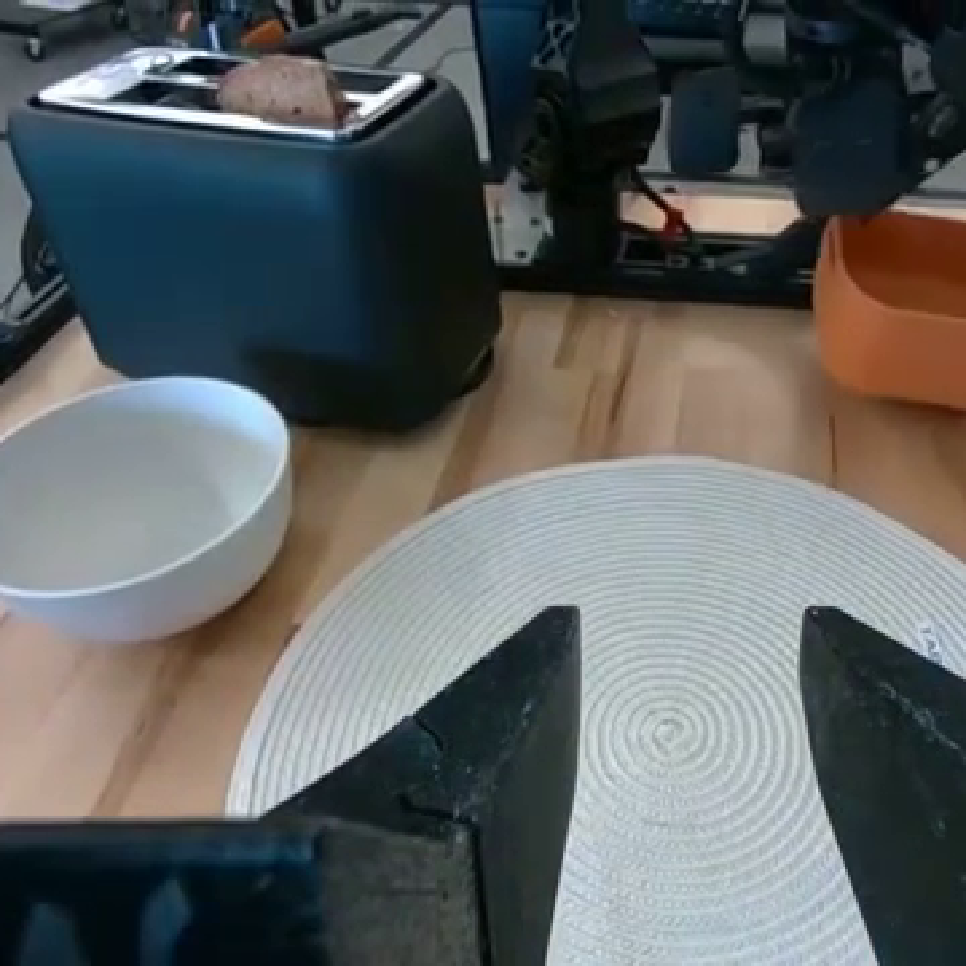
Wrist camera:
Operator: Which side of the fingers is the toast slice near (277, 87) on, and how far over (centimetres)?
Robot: 17.9 cm left
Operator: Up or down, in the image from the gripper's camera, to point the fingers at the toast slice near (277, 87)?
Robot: up
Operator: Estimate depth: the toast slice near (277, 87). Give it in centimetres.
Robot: 43.0 cm
